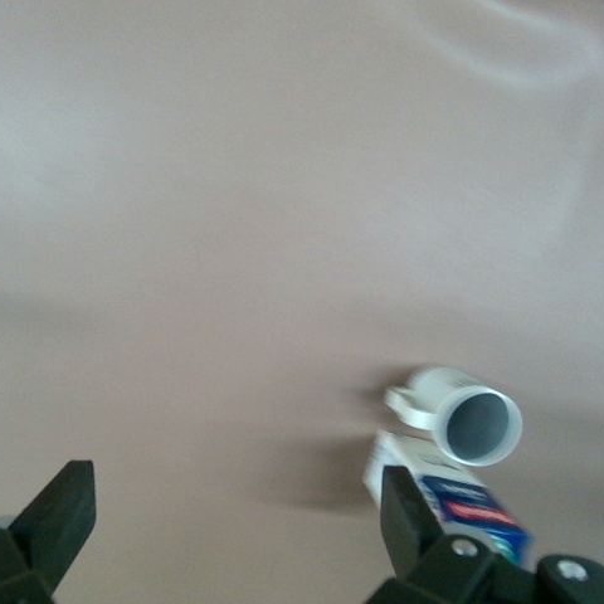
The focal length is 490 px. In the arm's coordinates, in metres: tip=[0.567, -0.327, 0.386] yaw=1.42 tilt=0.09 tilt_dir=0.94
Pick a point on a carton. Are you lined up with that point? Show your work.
Carton: pixel (464, 506)
Spot straight below the gripper: (232, 318)
Error right in the picture ~ 0.206 m
Error up in the picture ~ -0.157 m
Picture right, in the arm's axes = (cos(yaw), sin(yaw)) = (cos(1.42), sin(1.42)) = (0.150, 0.989)
Picture up, in the arm's axes = (-sin(yaw), cos(yaw)) = (-0.989, 0.150)
Move = error right * picture right + error up * picture up = 0.206 * (0.150, 0.989) + (-0.157) * (-0.989, 0.150) = (0.186, 0.180) m
New position = tip + move = (0.567, -0.327) + (0.186, 0.180) = (0.753, -0.147) m
Distance to move = sqrt(0.186**2 + 0.180**2) = 0.259 m
Lined up (within 0.02 m)? 0.259 >= 0.02, so no
